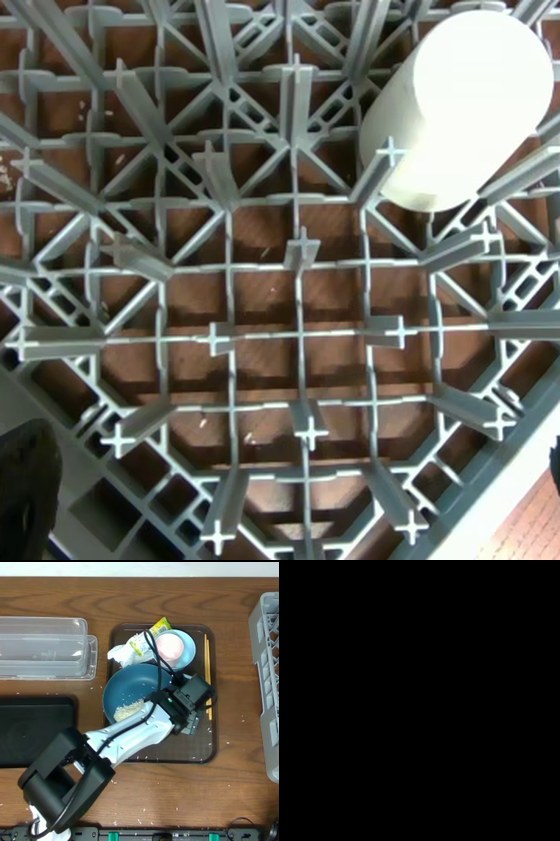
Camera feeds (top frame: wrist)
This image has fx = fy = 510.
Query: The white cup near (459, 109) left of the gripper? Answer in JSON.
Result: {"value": false}
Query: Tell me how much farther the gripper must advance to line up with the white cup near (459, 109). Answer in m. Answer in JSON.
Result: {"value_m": 0.133}
